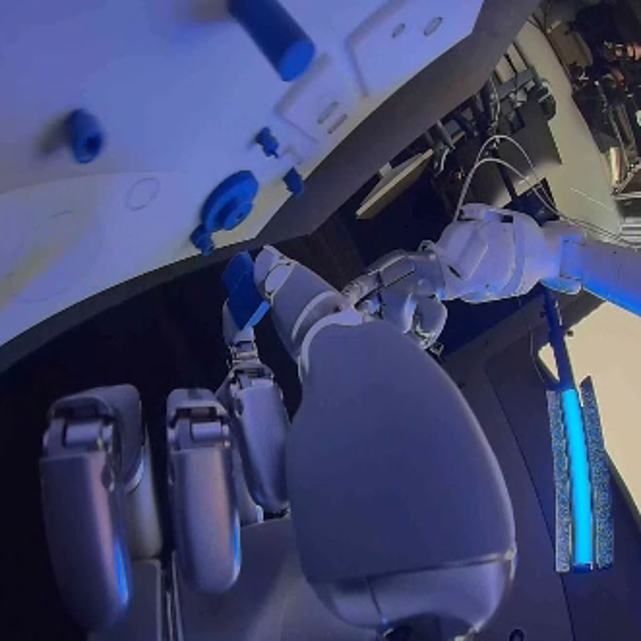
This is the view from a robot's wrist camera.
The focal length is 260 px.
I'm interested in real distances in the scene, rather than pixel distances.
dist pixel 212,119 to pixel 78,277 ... 12.2 cm
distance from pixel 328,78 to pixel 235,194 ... 10.8 cm
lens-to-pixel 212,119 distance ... 13.4 cm
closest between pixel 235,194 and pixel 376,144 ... Pixel 235,194
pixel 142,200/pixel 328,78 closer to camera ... Pixel 142,200
